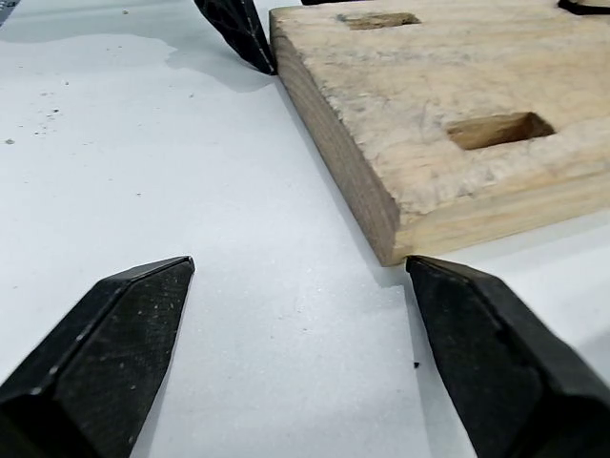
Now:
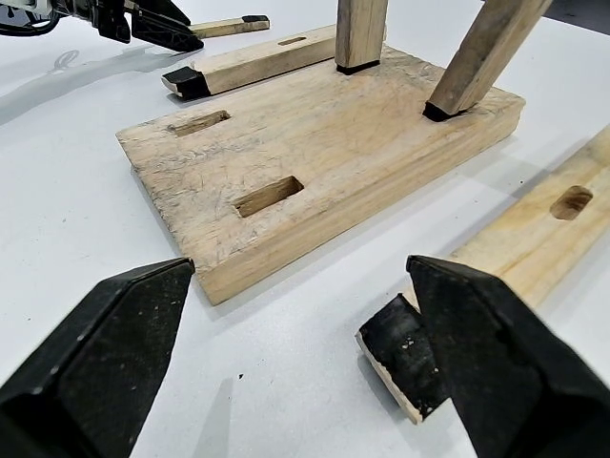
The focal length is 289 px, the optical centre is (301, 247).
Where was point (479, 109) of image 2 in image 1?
out of view
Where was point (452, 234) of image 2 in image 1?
out of view
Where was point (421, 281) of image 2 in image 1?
on the gripper
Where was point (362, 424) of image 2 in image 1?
out of view
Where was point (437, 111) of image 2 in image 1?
out of view
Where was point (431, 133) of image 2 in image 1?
out of view
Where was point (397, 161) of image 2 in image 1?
out of view
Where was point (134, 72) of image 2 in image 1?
out of view
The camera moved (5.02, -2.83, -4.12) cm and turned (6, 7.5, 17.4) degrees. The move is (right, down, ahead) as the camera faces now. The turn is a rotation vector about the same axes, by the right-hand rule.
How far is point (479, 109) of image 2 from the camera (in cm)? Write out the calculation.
In image 1: out of view, so can't triangulate
Estimated depth: about 19.0 cm
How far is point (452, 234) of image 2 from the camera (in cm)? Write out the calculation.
In image 1: out of view, so can't triangulate
Estimated depth: about 16.0 cm
